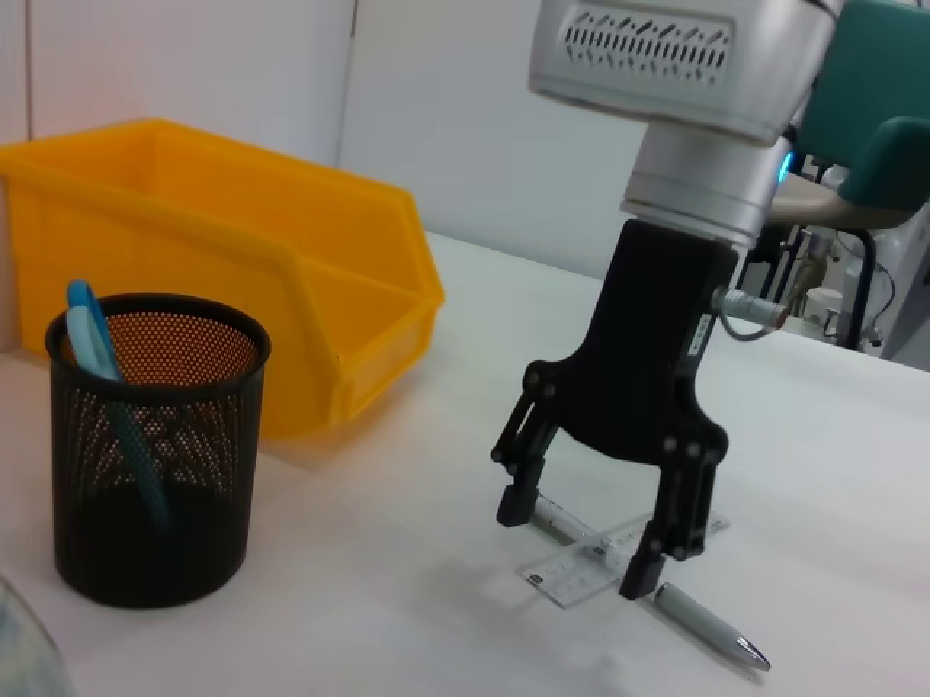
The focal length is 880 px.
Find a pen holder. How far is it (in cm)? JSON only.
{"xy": [153, 450], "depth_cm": 32.7}
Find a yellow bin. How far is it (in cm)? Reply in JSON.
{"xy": [160, 206], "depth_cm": 43.1}
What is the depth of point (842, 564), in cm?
47.4
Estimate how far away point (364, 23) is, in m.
0.824
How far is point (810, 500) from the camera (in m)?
0.529
